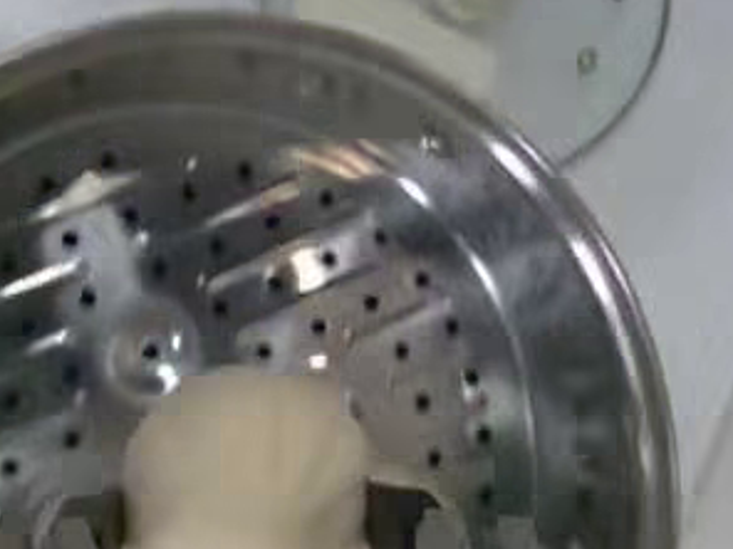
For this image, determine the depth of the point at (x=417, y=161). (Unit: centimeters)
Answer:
31.6 cm
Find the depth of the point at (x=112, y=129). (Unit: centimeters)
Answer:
30.4 cm
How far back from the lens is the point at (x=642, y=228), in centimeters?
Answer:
57.6 cm
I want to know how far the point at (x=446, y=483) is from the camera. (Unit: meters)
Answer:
0.337 m
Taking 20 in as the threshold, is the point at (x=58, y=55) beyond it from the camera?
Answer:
nope
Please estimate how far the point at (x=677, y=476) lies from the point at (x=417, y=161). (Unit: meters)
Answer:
0.142 m
